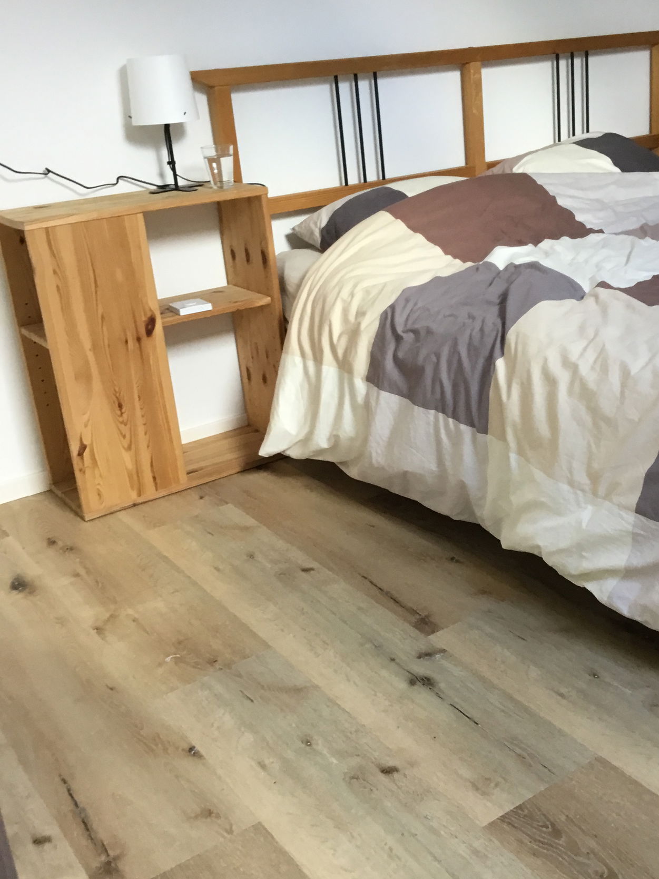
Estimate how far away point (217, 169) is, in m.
2.473
